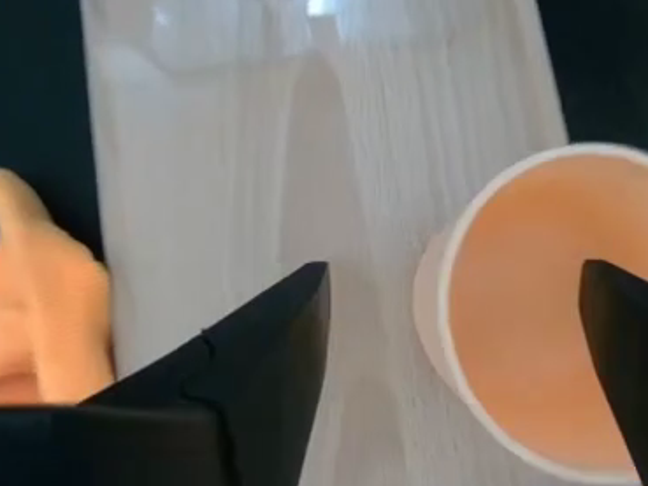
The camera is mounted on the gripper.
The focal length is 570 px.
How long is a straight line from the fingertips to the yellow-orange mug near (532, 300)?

13.5 centimetres

